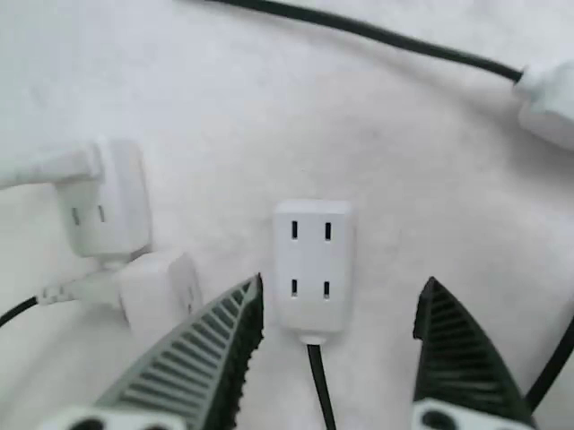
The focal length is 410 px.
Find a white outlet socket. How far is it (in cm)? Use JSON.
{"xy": [313, 265], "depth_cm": 13.9}
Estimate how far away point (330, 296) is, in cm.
14.1
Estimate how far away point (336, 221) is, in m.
0.13
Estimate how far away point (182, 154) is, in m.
0.14
